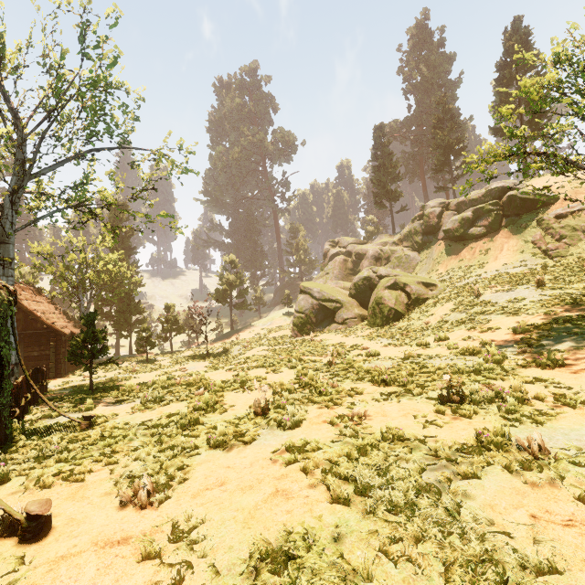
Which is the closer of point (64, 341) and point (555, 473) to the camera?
point (555, 473)

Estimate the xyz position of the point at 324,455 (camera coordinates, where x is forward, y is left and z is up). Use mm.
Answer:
(4867, -540, -2715)

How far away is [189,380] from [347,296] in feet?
59.2

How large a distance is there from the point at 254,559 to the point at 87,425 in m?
6.51

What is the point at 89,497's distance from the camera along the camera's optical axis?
4.37m

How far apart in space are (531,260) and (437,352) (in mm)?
15203

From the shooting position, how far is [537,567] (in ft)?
8.28

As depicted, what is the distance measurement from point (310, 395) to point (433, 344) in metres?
7.55

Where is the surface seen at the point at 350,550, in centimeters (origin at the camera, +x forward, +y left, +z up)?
(295, -59, -261)

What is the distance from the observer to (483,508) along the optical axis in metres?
3.30

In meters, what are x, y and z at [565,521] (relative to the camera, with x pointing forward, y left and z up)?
(3.00, -2.80, -2.35)

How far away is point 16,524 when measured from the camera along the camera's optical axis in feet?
12.4

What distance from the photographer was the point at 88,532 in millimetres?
3631

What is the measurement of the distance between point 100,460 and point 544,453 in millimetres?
7367

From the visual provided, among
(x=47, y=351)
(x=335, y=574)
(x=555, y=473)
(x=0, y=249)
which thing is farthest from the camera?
(x=47, y=351)

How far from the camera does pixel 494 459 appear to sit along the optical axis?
4180 millimetres

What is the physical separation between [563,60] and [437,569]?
12.9 meters

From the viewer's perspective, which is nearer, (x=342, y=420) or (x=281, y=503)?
(x=281, y=503)

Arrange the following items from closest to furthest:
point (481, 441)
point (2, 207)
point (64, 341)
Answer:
point (481, 441) → point (2, 207) → point (64, 341)

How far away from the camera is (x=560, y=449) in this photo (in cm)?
429

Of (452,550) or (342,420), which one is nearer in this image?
(452,550)

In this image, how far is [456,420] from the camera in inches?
222

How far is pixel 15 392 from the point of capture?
7.93 m
